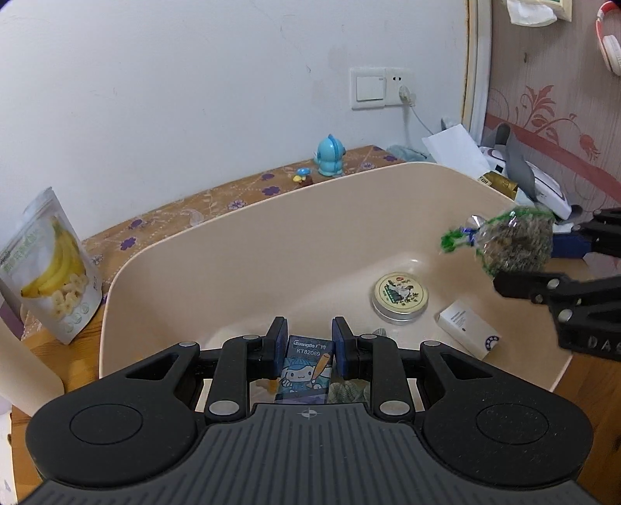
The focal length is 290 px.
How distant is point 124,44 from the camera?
280 mm

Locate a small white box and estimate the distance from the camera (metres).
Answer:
(468,328), 0.227 metres

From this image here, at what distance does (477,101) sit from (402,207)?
647 mm

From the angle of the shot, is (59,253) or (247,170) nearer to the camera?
(59,253)

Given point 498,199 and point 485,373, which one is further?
point 498,199

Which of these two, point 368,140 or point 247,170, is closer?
point 247,170

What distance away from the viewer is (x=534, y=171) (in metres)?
0.454

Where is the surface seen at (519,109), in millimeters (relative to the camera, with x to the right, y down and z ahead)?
(546, -377, 529)

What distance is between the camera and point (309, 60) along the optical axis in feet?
1.435

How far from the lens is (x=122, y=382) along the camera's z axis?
0.062 m

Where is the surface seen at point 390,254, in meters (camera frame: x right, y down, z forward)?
(0.087, 0.000, 0.302)

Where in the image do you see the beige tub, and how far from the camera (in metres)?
(241, 237), 0.215 metres

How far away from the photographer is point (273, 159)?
52.7 centimetres

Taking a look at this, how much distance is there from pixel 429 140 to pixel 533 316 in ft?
0.805

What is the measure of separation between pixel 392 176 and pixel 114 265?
0.388 meters

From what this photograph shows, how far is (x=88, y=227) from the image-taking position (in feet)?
1.357

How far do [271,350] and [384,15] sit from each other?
640mm

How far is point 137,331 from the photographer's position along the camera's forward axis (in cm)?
16.7

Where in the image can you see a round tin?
(401,297)

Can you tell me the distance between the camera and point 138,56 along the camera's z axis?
306mm

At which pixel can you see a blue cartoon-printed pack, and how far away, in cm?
(307, 367), 11.6 cm
